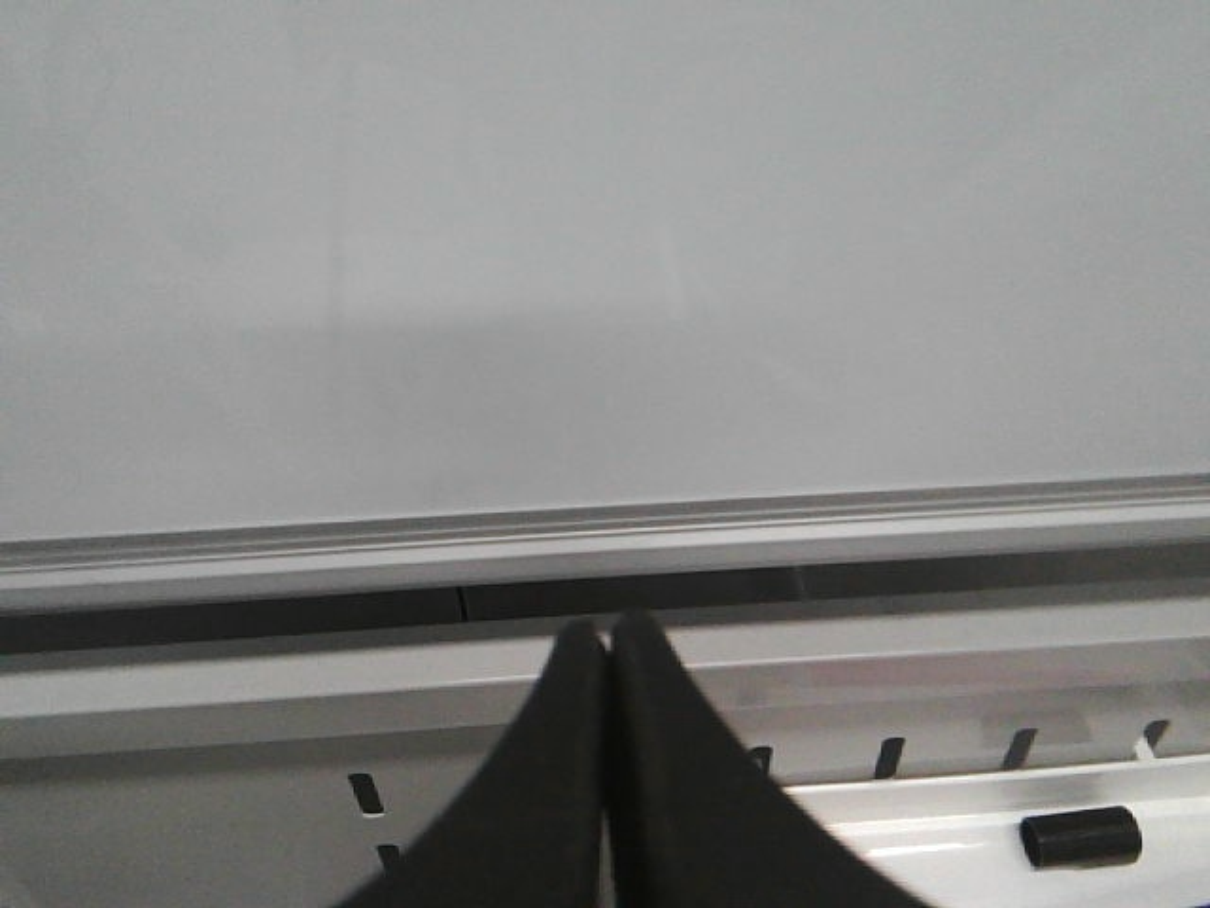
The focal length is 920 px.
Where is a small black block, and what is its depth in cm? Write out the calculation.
Pixel: (1082, 833)
Opposite edges: (1023, 847), (1141, 833)
Size in the image = sqrt((1141 - 1023)^2 + (847 - 833)^2) = 119 px
Physical size: about 3.4 cm
Depth = focal length * physical size / size in the image = 920 * 3.4 / 119 = 26.3 cm
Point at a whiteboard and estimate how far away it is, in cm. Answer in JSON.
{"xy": [605, 246], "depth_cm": 24.0}
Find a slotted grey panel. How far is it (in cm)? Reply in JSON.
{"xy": [227, 793], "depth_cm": 29.3}
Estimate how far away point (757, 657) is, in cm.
25.0
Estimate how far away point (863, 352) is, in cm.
25.6
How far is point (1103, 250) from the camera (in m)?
0.251
